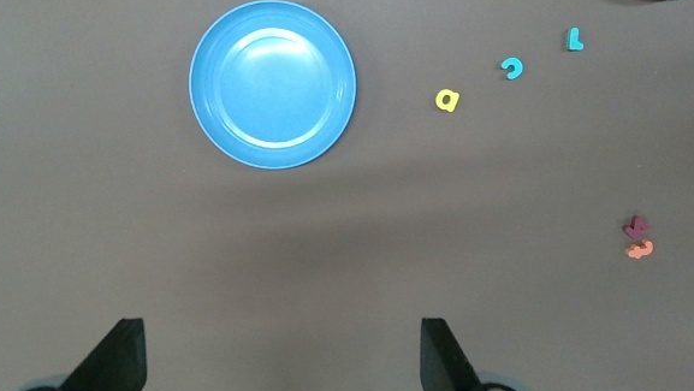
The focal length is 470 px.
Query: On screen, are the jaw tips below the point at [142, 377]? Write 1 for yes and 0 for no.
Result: 0
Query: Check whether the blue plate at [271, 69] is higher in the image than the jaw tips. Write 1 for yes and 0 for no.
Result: 1
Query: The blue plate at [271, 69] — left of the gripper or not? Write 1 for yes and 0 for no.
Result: 1
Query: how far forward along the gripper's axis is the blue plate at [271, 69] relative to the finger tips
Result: ~409 millimeters
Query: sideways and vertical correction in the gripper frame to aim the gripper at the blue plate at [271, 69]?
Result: left: 42 millimeters, up: 126 millimeters
